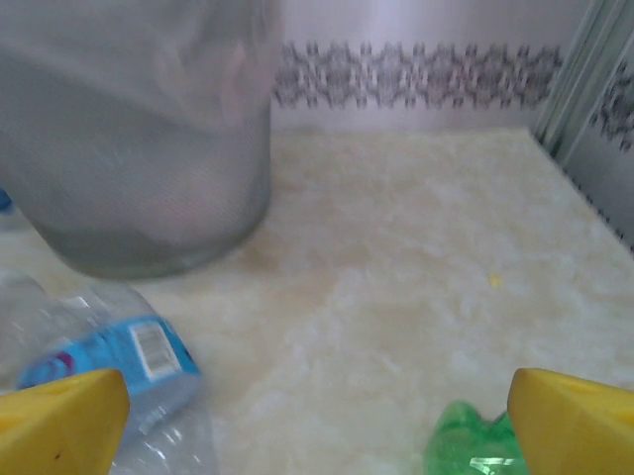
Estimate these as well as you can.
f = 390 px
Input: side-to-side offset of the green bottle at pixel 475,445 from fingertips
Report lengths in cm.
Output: 7.3 cm to the right.
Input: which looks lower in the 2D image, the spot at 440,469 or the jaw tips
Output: The spot at 440,469 is lower in the 2D image.
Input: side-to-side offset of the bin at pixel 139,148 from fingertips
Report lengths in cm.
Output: 10.8 cm to the left.
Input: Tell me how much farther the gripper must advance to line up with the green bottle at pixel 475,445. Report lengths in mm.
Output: I'd say 51 mm.
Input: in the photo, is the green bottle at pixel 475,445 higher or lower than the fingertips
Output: The green bottle at pixel 475,445 is lower in the photo.
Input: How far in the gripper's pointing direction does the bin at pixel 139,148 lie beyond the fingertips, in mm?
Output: Still 168 mm.
